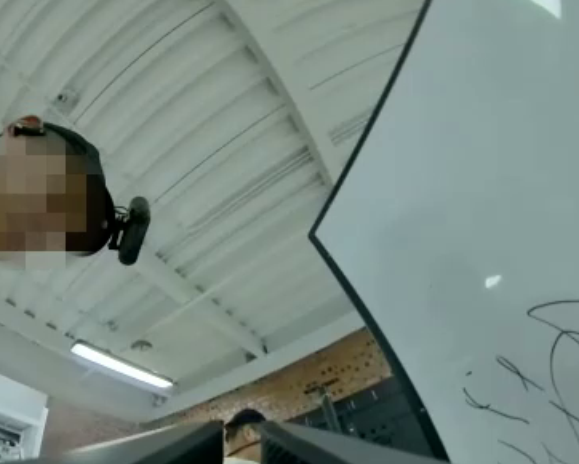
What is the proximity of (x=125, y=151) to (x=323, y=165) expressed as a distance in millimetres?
1350

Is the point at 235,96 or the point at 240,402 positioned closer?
the point at 235,96

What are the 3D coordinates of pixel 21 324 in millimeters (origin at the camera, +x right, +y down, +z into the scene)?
(-2732, 765, 1415)

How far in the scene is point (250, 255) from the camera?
2136 millimetres

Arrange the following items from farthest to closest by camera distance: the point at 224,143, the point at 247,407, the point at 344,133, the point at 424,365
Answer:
the point at 247,407
the point at 344,133
the point at 224,143
the point at 424,365

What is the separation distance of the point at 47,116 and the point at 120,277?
1396mm

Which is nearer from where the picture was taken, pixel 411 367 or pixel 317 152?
pixel 411 367

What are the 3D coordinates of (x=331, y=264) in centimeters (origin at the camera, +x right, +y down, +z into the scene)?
(9.2, 6.8, 52.6)

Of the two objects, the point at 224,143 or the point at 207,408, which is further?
the point at 207,408

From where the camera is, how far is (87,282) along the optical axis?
5.441 feet

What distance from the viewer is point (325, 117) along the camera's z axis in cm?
176.4

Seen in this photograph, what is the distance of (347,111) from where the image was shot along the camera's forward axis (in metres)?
1.789

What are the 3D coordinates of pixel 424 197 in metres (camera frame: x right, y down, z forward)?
(0.210, -0.060, 0.376)

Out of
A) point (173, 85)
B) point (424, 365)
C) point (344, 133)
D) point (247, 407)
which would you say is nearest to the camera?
point (424, 365)

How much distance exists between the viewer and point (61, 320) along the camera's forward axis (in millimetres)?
1719

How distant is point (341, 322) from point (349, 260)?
7.931 ft

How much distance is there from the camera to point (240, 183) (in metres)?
1.784

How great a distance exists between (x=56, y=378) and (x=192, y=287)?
7.313ft

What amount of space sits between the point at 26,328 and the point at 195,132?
2597 millimetres

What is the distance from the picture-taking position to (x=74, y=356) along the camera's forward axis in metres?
1.762

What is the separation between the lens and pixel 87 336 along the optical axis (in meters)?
1.917

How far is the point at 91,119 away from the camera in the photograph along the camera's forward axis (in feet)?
4.000

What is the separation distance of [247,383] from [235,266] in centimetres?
156.2
